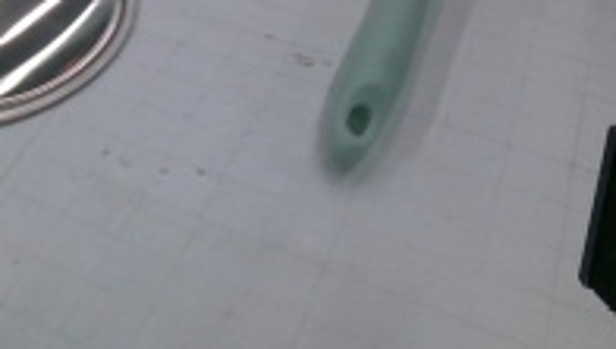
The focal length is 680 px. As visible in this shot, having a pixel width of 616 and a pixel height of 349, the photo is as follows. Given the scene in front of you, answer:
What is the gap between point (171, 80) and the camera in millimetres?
287

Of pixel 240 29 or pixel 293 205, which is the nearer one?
pixel 293 205

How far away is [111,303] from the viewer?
0.747 feet

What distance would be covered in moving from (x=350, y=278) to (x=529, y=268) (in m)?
0.061

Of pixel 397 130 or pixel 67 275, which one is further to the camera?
pixel 397 130

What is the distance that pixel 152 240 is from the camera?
0.798 feet

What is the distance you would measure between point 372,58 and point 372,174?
0.151ft

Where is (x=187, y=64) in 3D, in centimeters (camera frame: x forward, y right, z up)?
(29.4, -5.3, 4.8)

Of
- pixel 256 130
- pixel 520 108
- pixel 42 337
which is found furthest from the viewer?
pixel 520 108

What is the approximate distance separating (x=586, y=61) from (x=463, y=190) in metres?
0.094

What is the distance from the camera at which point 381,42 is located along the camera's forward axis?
27.9cm

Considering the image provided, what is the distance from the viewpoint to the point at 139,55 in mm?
295

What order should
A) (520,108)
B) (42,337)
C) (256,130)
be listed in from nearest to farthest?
1. (42,337)
2. (256,130)
3. (520,108)

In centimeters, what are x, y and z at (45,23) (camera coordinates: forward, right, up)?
(29.3, -11.9, 6.9)

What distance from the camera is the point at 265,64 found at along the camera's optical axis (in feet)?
0.977

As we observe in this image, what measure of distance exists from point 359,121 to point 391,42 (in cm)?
3.7

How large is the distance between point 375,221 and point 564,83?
11.1cm

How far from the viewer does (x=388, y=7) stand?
29.1 centimetres

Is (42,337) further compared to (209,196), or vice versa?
(209,196)

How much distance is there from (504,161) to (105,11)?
0.602 ft

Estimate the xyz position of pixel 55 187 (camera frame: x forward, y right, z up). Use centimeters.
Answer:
(25.1, -9.7, -0.5)

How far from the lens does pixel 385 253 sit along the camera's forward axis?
250 mm

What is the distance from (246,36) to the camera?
0.307m
